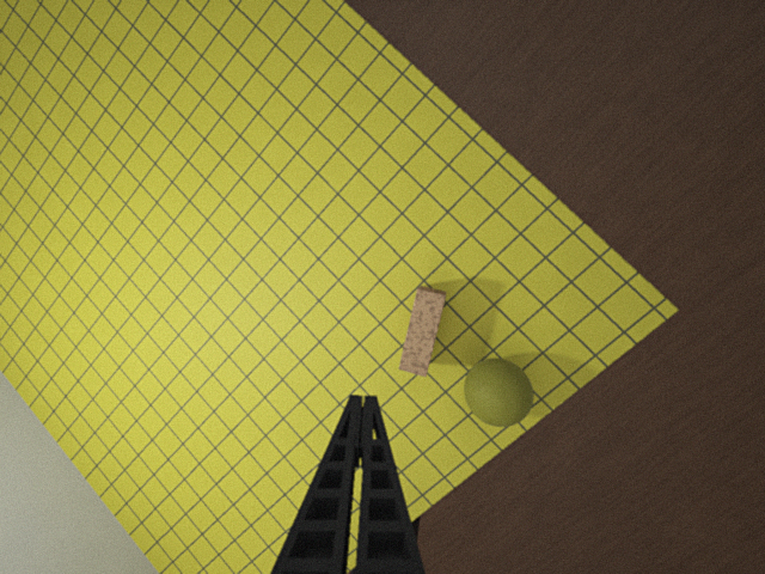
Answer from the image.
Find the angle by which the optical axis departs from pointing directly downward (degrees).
12
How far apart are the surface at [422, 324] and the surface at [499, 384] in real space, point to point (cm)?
9.0
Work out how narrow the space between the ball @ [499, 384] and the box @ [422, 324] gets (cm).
3.9
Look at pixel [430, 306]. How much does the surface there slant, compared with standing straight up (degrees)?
90
